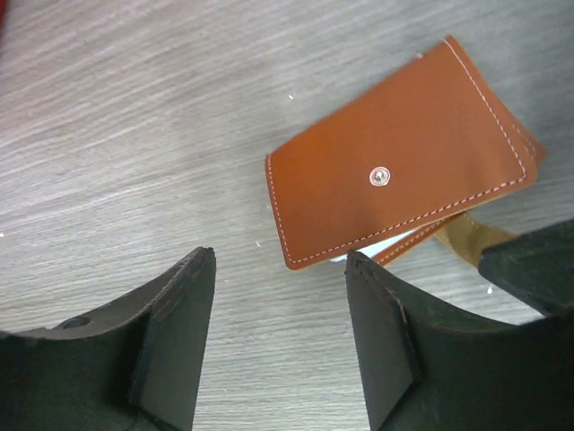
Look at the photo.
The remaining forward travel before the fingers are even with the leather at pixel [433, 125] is 0.040 m.
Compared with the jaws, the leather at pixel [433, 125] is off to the right.
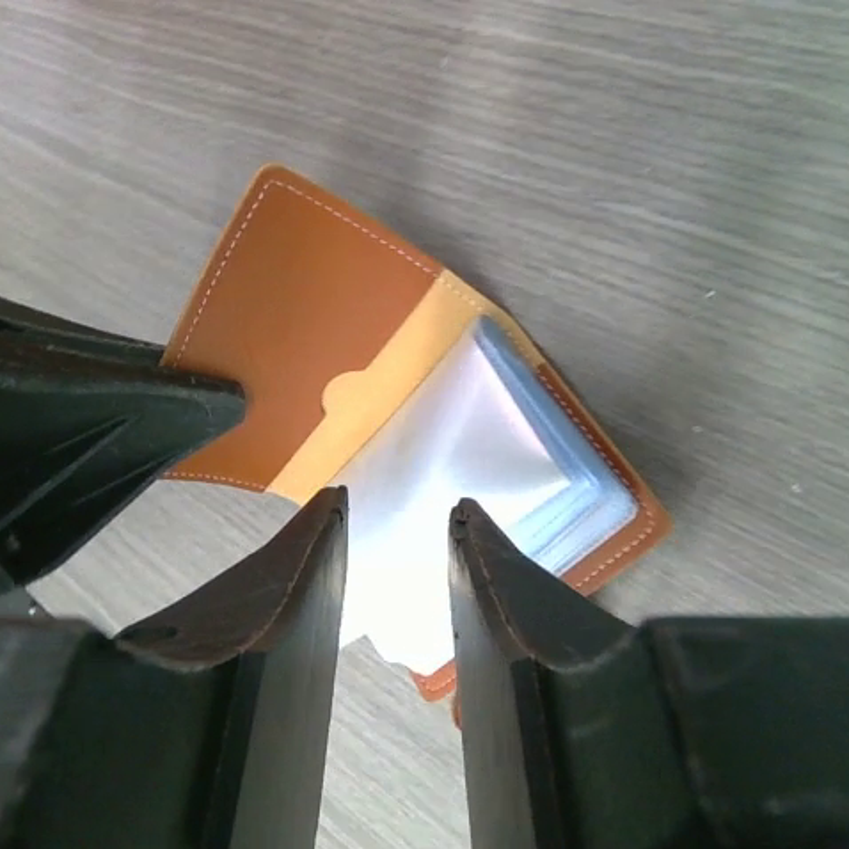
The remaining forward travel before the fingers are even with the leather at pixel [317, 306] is 0.070 m.
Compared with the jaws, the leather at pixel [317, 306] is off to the left.
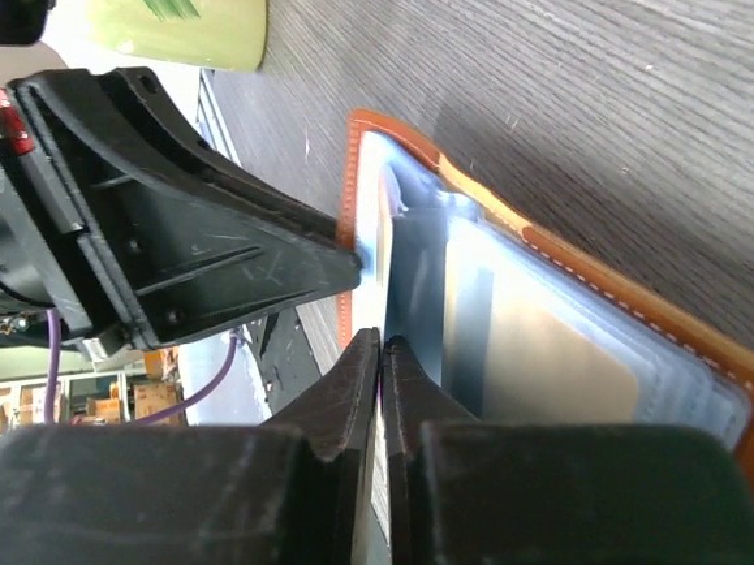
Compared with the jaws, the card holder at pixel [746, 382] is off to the right.
